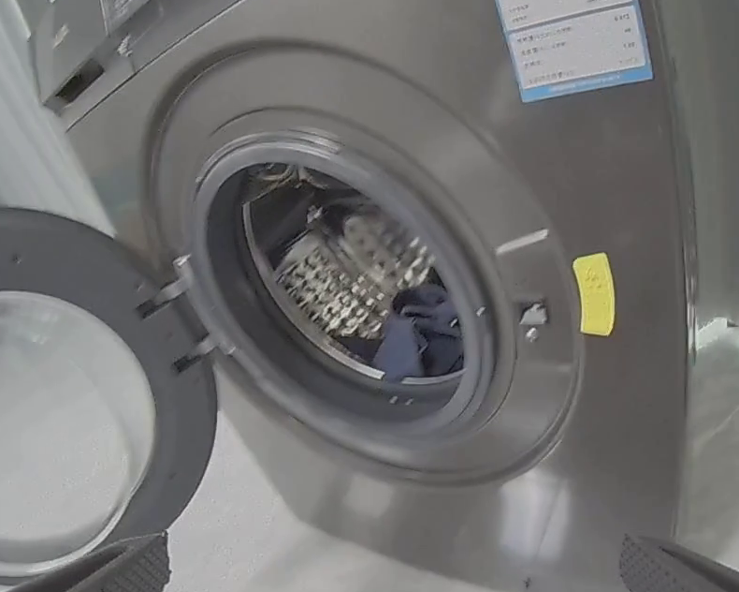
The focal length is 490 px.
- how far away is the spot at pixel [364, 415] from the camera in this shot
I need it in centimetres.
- Around 52 centimetres.
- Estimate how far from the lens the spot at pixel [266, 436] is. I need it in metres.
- Roughly 0.65 metres.
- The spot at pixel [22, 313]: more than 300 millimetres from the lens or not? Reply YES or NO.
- YES.
